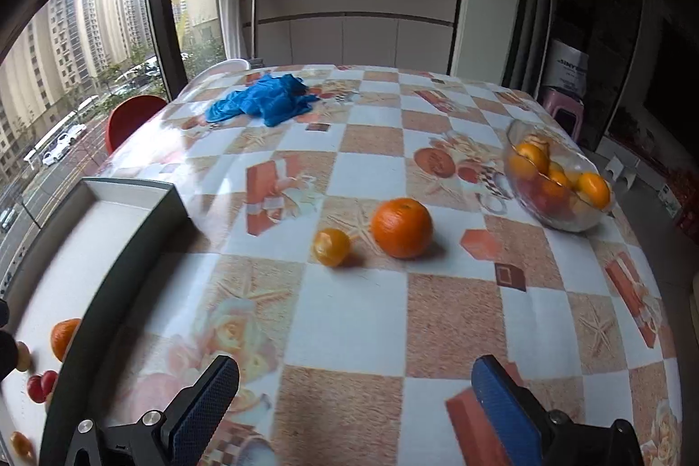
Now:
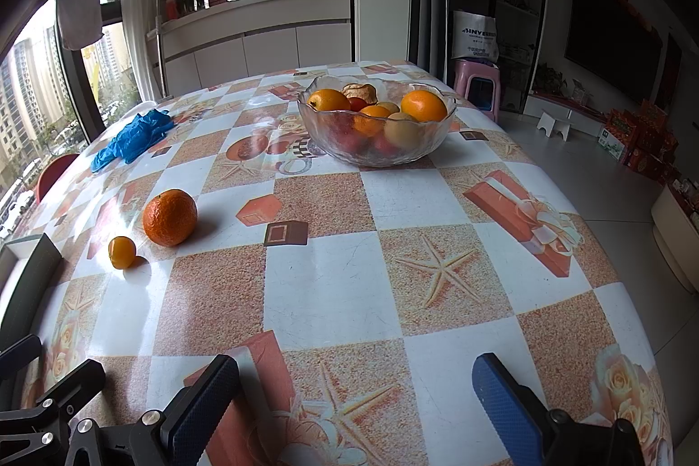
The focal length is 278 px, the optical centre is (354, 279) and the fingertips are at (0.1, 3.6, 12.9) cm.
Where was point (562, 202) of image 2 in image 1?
[655, 288]
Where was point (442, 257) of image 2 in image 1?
[598, 320]
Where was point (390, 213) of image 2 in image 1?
[569, 275]
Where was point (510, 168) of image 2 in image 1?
[629, 252]
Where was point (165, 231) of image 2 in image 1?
[406, 243]
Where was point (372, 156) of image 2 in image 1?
[555, 219]
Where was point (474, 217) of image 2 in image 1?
[611, 291]
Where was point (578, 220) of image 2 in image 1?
[662, 304]
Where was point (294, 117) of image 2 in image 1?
[465, 139]
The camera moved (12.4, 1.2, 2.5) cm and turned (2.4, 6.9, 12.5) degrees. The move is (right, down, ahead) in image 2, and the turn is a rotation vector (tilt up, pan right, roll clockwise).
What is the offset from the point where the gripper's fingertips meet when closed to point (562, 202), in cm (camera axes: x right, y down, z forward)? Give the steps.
Match in image 1: (655, 288)
Lens distortion: too large to triangulate
Depth by eye ~ 17.1 cm
Right of the camera ~ 16.8 cm
Down from the camera ~ -6.2 cm
Offset = (right, down, depth) - fingertips = (16.8, -6.2, 17.1) - (0.1, 3.6, 12.9) = (16.7, -9.8, 4.2) cm
Between the fingers? no
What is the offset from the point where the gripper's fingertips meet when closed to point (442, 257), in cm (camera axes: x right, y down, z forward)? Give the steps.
Match in image 1: (598, 320)
Lens distortion: too large to triangulate
Depth by eye ~ 14.6 cm
Right of the camera ~ 4.8 cm
Down from the camera ~ -1.2 cm
Offset = (right, down, depth) - fingertips = (4.8, -1.2, 14.6) - (0.1, 3.6, 12.9) = (4.7, -4.8, 1.7) cm
Between the fingers? no
